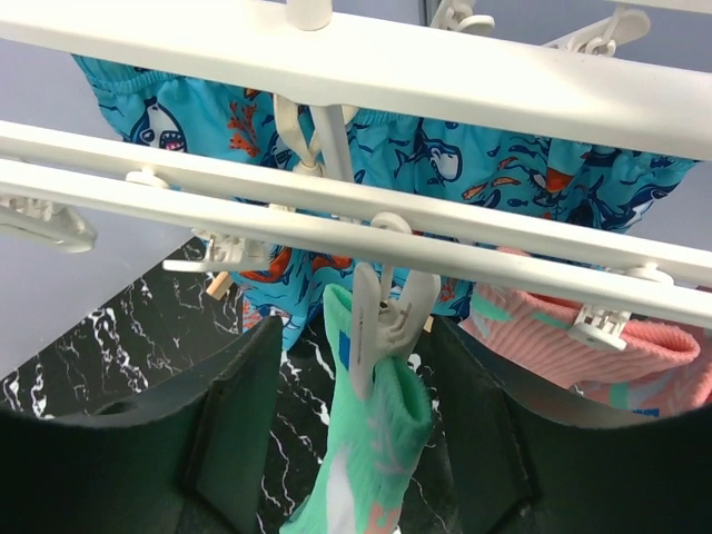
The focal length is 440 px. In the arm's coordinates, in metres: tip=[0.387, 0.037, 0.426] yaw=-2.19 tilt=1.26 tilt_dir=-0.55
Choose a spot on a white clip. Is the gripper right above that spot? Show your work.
White clip: pixel (381, 317)
Where the gripper would land: (436, 413)
Error right in the image ~ 0.012 m, after correcting for the viewing angle (in raw pixels, the point is left of the landing spot)
Error up in the image ~ -0.001 m
Image right, in the arm's axes = (cos(yaw), sin(yaw)) = (cos(-2.19), sin(-2.19)) = (-0.580, -0.814)
Image up, in the arm's axes = (-sin(yaw), cos(yaw)) = (0.814, -0.580)
Move = error right * image right + error up * image up = 0.012 * (-0.580, -0.814) + (-0.001) * (0.814, -0.580) = (-0.008, -0.009) m
New position = tip + move = (0.387, 0.037) + (-0.008, -0.009) = (0.379, 0.028) m
Length of the move = sqrt((-0.008)**2 + (-0.009)**2) = 0.012 m
Lined up (within 0.02 m)? 0.012 < 0.02, so yes
